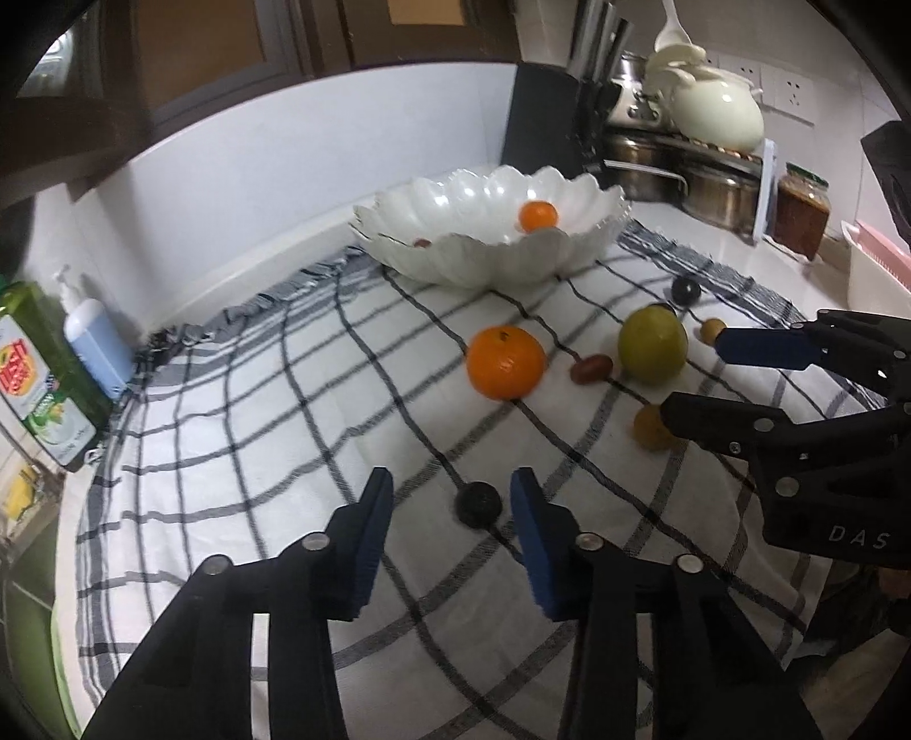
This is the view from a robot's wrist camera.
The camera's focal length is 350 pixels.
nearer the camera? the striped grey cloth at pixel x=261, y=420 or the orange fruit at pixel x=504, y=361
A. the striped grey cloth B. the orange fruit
B. the orange fruit
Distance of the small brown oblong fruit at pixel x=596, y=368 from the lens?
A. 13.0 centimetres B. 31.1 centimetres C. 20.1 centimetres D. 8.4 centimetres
C. 20.1 centimetres
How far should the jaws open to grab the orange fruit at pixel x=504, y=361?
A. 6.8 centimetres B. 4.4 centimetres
B. 4.4 centimetres
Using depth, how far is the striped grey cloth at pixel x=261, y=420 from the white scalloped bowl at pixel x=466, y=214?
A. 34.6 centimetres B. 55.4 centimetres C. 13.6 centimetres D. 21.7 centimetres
A. 34.6 centimetres
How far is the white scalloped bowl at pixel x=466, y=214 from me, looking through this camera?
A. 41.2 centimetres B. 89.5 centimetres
A. 41.2 centimetres
